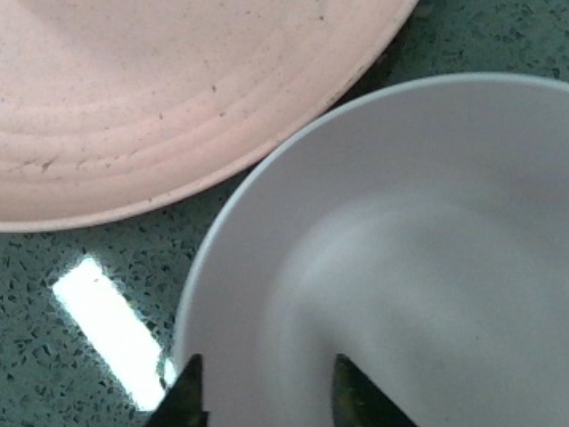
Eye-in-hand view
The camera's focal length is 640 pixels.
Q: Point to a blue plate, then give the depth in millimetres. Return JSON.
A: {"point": null, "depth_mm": null}
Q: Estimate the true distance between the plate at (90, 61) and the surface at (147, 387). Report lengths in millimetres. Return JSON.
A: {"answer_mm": 94}
